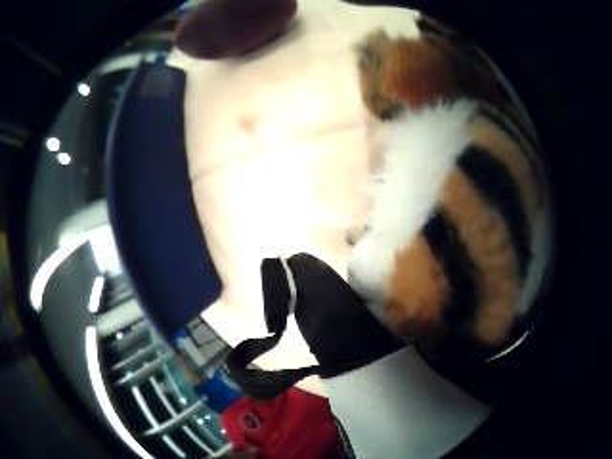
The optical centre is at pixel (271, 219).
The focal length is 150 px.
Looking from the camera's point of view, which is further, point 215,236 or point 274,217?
point 215,236

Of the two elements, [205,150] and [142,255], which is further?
[205,150]

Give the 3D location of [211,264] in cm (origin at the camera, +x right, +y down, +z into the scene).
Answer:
(-7.2, 5.4, 16.5)

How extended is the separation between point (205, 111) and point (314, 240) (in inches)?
6.41

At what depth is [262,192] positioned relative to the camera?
108mm

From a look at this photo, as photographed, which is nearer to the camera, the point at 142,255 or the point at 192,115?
the point at 142,255

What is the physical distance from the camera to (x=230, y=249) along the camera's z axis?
0.146 m

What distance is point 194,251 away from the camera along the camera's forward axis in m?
0.148

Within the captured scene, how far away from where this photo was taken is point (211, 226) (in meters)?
0.156

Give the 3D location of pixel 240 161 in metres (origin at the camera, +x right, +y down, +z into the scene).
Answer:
(-0.026, -0.047, 0.114)

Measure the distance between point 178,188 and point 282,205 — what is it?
11.7cm

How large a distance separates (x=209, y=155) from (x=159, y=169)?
0.180ft

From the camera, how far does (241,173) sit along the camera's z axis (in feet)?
0.378

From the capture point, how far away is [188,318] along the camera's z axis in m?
0.125

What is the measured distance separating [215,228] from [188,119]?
139mm

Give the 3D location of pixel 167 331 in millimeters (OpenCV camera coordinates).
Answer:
(-100, 107, 99)

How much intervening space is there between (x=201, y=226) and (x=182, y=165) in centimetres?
7.5

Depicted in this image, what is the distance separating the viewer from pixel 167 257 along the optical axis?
0.401 ft

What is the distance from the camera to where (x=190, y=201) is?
15.2 cm

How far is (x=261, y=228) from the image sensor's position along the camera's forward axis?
0.117 metres

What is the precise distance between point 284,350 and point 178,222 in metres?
0.196
